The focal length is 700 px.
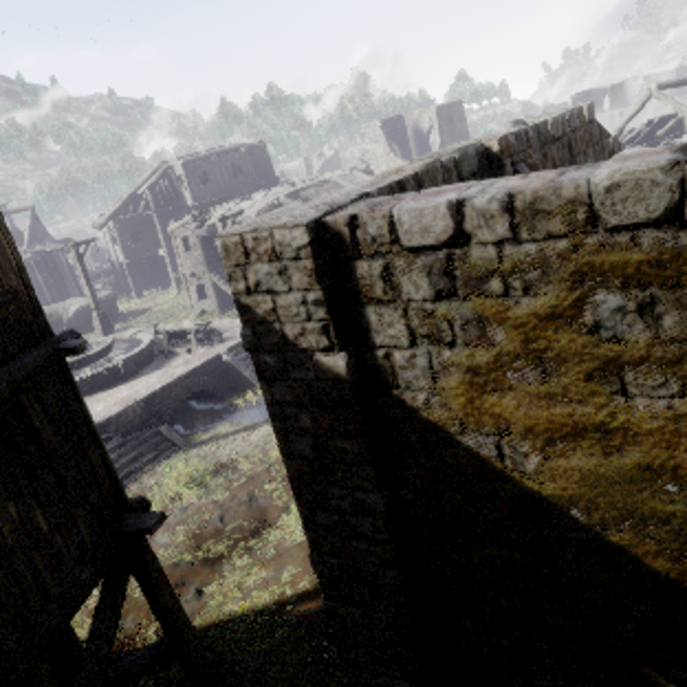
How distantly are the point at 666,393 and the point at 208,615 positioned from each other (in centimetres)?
1192

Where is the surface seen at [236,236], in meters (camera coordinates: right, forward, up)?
(-1.11, 7.38, 1.12)

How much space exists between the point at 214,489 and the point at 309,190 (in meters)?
23.0

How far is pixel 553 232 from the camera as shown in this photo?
18.8 feet

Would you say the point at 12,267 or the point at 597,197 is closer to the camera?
the point at 597,197

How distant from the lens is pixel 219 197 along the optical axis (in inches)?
1891

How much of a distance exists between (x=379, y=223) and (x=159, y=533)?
1391cm

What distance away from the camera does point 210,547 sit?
1726 cm

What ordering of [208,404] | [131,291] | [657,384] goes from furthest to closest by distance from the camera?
[131,291], [208,404], [657,384]

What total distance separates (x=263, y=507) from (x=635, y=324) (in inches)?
582

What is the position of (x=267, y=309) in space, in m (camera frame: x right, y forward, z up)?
(-0.81, 7.53, 0.37)

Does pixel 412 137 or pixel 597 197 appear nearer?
pixel 597 197

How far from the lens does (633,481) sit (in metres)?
6.17

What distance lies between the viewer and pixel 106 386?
26489 millimetres

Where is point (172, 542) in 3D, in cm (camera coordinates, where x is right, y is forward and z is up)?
(-420, 1759, -490)

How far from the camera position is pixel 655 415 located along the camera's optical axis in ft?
19.3

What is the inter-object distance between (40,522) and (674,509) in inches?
284

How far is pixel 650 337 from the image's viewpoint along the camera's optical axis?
18.3 feet

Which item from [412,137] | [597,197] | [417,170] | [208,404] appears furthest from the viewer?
[412,137]

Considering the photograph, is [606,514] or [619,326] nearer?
[619,326]

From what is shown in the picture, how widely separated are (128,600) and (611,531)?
40.7ft

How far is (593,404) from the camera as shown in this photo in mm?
6096

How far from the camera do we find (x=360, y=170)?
43.4 m
